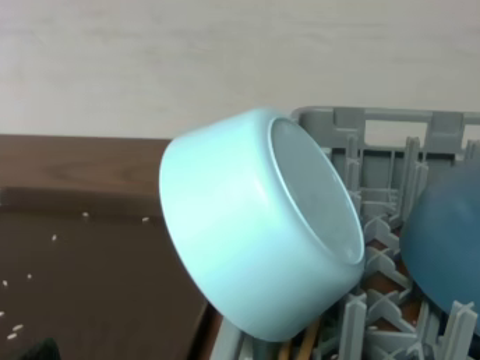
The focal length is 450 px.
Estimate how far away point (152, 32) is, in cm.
56.3
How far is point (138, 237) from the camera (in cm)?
42.4
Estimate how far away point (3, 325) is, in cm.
32.8
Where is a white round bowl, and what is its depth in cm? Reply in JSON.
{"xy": [263, 223], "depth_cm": 18.5}
